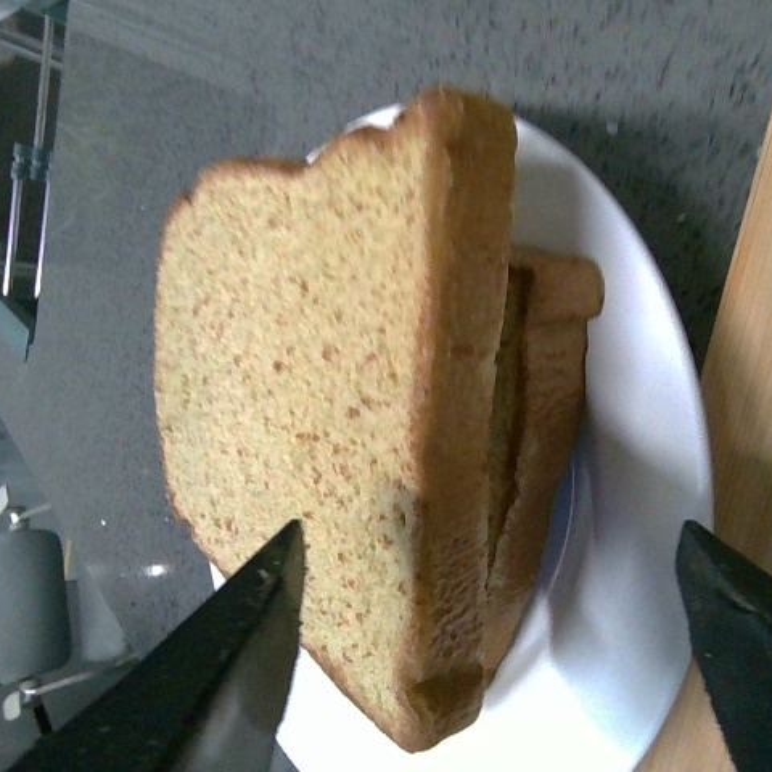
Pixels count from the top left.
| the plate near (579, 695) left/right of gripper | right |
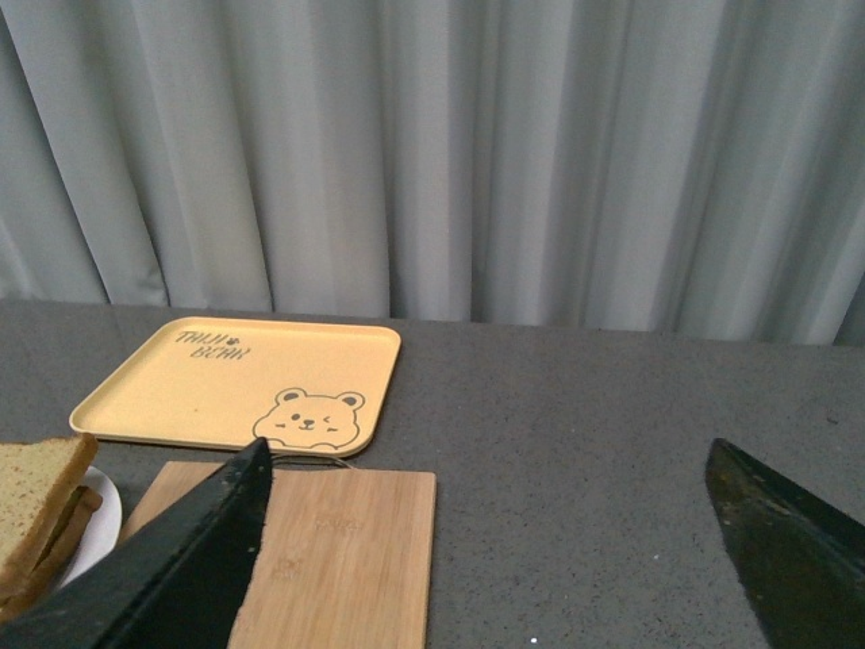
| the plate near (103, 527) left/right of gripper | left |
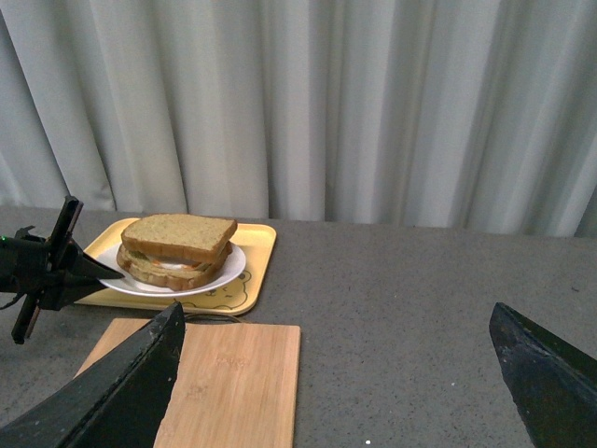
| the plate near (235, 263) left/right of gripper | left |
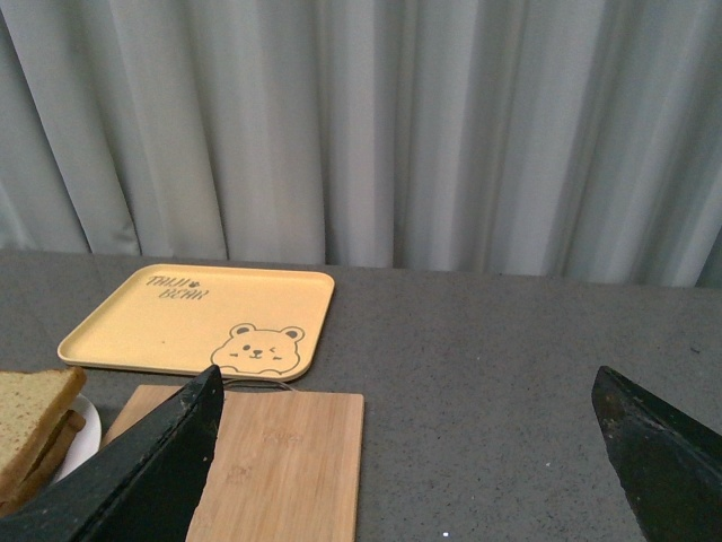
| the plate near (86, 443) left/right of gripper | left |
